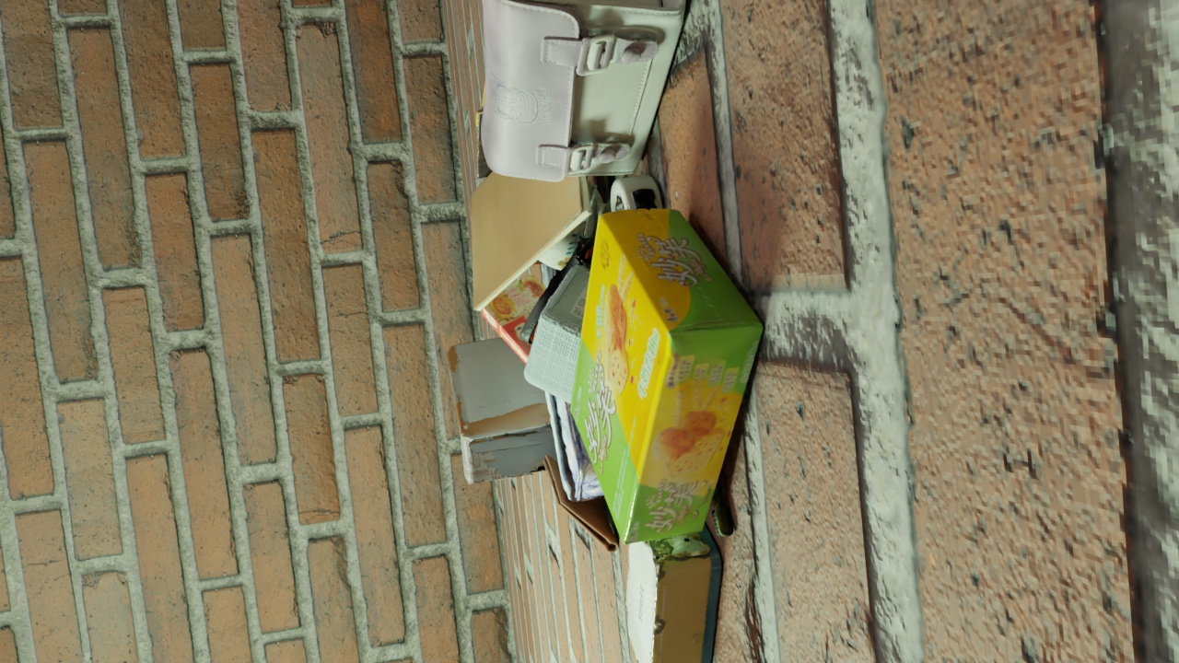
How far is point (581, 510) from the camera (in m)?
1.060
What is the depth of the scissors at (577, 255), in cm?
86.9
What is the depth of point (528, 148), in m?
0.882
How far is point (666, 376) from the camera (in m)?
0.612
